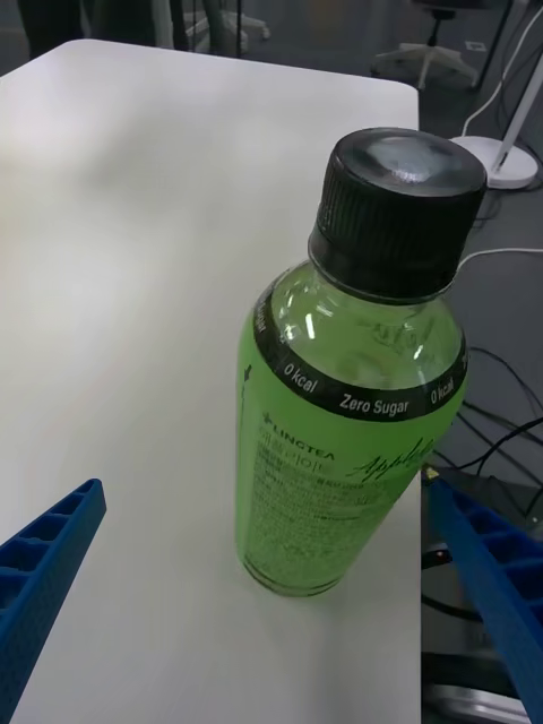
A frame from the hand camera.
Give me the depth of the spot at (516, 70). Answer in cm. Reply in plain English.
Estimated at 296.6 centimeters.
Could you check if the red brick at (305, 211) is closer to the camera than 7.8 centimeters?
This photo doesn't show any red brick.
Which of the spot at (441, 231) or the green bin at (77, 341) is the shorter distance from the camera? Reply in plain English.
No green bin in view, so I can't say.
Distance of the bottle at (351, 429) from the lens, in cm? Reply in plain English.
Approximately 10.1 centimeters.
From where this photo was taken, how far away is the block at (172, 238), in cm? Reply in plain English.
I can't tell, because I don't see any block.
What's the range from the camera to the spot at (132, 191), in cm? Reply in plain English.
The spot at (132, 191) sits about 46.3 centimeters away.
